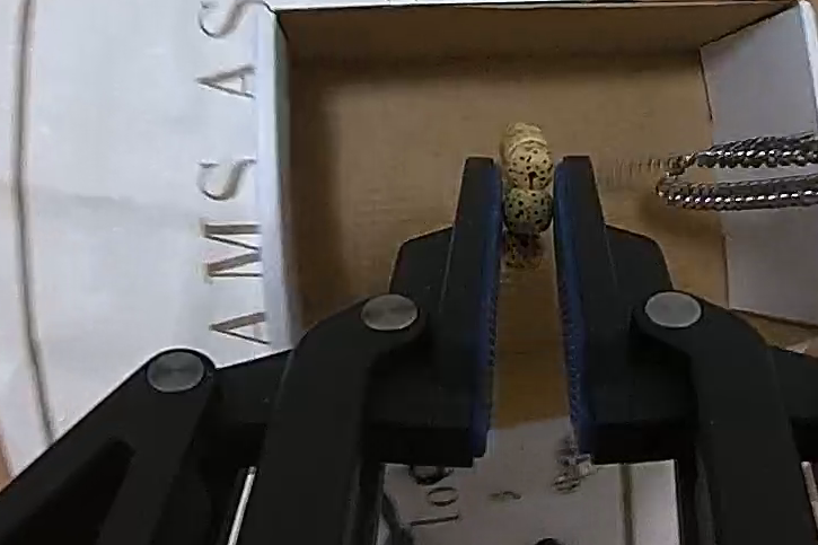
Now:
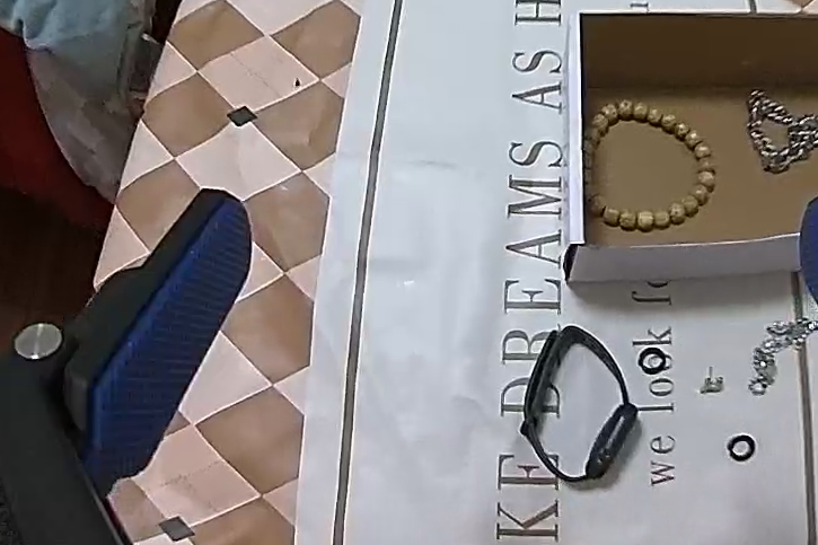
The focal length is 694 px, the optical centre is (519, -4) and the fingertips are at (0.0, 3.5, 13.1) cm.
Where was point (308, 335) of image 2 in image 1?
out of view
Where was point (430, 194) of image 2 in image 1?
[97, 249]
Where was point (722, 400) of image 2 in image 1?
[521, 503]
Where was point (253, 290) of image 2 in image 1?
out of view
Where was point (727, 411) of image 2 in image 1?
[527, 514]
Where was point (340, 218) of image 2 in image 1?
out of view
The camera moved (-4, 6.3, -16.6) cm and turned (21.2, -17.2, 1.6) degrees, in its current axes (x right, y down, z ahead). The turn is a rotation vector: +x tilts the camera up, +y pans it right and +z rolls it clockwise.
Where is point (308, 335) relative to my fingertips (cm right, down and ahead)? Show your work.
Match in image 1: out of view, so can't triangulate
Depth by eye ≈ 30.7 cm
Right of the camera ≈ -10.6 cm
Down from the camera ≈ 17.0 cm
From the fingertips = (right, down, depth) − fingertips = (-10.6, 17.0, 30.7) − (0.0, 3.5, 13.1) = (-10.6, 13.5, 17.6) cm
Between the fingers? no
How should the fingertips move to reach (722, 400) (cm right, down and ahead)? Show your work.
Match in image 1: (521, 503)
Lens distortion: too large to triangulate
Depth by eye ≈ 28.7 cm
Right of the camera ≈ 9.9 cm
Down from the camera ≈ 19.7 cm
From the fingertips = (right, down, depth) − fingertips = (9.9, 19.7, 28.7) − (0.0, 3.5, 13.1) = (9.9, 16.2, 15.6) cm
Between the fingers? no
